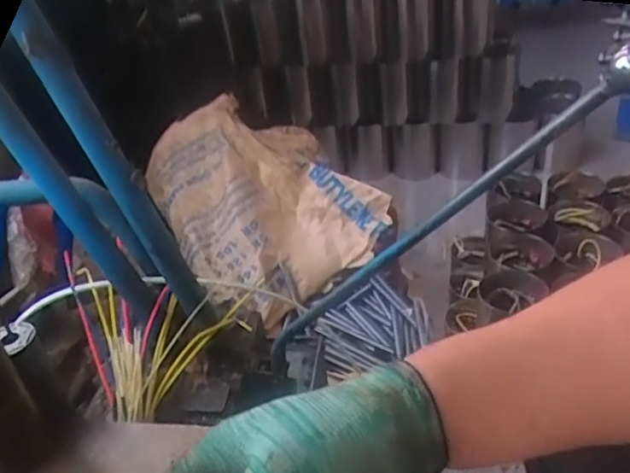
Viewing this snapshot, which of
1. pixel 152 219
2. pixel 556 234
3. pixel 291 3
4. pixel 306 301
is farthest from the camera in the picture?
pixel 291 3

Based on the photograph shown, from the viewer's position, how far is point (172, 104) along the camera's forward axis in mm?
1366

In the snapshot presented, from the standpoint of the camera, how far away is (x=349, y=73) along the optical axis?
1559 millimetres

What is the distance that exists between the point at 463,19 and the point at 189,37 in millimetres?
603

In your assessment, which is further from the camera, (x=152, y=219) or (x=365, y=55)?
(x=365, y=55)

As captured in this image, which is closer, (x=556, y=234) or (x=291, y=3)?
(x=556, y=234)

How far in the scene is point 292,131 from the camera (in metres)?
1.239

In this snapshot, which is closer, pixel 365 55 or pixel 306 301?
pixel 306 301

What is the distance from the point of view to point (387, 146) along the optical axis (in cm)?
163.6

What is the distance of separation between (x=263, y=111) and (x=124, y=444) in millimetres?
1315

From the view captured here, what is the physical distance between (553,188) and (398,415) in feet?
2.760

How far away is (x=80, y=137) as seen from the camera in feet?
1.649

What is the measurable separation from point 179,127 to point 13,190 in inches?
24.71

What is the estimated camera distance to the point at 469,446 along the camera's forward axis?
1.067ft

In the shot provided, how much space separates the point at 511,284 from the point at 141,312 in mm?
514

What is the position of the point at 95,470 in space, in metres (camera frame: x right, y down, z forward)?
(-0.161, 0.171, 0.454)

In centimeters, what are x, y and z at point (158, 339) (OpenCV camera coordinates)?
(-16.0, 10.5, 63.5)

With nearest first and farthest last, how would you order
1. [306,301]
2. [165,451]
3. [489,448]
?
1. [489,448]
2. [165,451]
3. [306,301]

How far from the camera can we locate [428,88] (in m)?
1.525

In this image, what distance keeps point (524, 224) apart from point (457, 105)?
0.588m

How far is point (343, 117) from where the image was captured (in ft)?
5.237

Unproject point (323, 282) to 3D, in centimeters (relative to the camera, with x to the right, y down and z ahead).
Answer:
(1.5, 7.8, 105.4)

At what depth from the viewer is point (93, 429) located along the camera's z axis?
475 mm
